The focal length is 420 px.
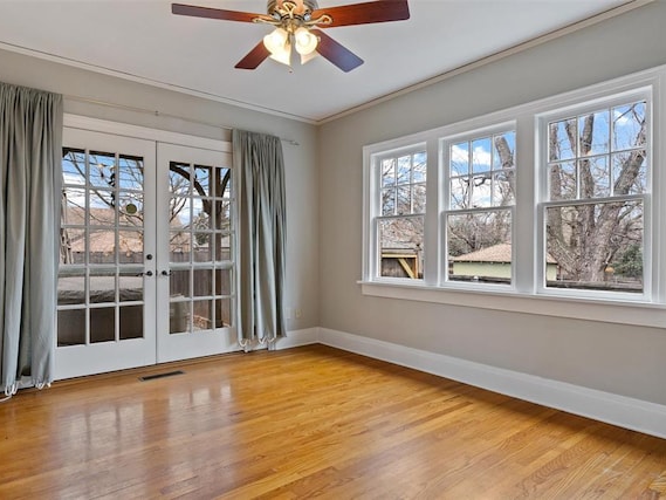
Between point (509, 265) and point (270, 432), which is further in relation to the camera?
point (509, 265)

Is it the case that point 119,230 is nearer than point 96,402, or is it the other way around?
point 96,402

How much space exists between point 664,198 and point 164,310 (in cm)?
404

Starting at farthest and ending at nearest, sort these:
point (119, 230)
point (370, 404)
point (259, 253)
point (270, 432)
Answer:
point (259, 253)
point (119, 230)
point (370, 404)
point (270, 432)

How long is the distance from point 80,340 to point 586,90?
443cm

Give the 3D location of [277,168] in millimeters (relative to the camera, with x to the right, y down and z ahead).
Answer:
(-632, -937, 4806)

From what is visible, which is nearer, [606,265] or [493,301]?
[606,265]

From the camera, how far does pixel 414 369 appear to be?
159 inches

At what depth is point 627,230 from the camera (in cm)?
285

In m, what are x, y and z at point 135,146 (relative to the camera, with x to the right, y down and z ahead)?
(-1.85, -0.96, 3.90)

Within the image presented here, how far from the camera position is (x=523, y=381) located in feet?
10.7

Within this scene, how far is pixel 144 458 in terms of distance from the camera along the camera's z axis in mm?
2255

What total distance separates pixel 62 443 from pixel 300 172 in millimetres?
3595

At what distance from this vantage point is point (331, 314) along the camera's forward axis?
16.7 feet

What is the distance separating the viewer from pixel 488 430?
2.69 meters

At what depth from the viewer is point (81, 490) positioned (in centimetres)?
195

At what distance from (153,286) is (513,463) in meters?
3.30

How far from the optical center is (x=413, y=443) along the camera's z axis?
8.19ft

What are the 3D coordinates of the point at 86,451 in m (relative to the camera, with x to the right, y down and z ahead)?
(-1.38, 1.12, 2.32)

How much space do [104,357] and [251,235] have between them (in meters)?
1.79

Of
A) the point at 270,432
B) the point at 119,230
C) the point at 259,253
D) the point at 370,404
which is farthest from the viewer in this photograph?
the point at 259,253

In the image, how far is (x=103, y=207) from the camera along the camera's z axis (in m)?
3.74

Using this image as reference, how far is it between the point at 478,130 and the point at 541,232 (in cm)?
103
